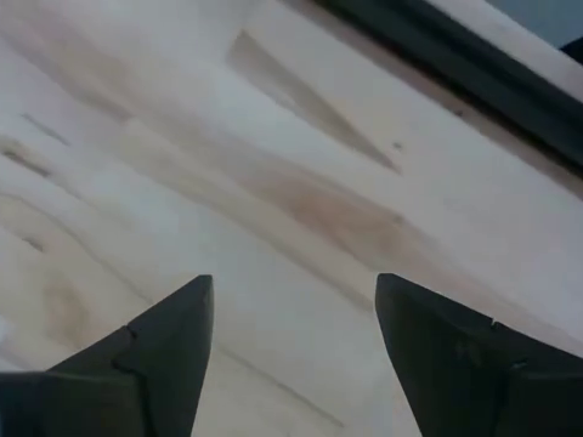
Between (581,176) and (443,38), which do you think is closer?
(443,38)

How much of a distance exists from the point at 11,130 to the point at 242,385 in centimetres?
18.4

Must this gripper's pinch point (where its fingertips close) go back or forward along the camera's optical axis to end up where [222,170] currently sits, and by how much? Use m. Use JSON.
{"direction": "forward", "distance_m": 0.093}

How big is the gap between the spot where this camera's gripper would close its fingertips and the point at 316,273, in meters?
0.10

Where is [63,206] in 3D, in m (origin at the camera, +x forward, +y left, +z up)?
(0.200, 0.121, 0.006)

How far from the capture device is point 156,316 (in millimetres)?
76

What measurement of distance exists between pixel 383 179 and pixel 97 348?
17.1 cm

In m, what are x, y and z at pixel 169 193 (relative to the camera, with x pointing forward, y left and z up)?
(0.202, 0.064, 0.013)

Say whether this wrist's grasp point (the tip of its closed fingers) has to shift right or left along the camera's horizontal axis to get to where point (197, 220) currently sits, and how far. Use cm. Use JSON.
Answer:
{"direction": "left", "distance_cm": 5.1}

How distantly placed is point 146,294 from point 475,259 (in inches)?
6.90

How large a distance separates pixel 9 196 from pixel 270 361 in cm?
16.6

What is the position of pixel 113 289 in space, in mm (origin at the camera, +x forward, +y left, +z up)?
(204, 96, -38)

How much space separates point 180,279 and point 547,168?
0.652ft

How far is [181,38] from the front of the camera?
7.74 inches

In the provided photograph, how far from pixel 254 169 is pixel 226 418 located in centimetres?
13.7

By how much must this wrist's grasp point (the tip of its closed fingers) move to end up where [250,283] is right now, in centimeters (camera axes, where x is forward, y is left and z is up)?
(9.9, 2.3, -1.5)

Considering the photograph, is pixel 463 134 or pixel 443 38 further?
pixel 463 134

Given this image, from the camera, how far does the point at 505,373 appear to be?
0.201 feet

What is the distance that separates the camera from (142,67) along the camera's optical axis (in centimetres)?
19.7

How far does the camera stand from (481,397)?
0.07 m

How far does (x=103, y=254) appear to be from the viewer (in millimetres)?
203

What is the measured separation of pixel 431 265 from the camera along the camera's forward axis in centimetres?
21.3

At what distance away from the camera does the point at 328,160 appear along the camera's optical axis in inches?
8.10

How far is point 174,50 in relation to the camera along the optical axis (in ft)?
0.65
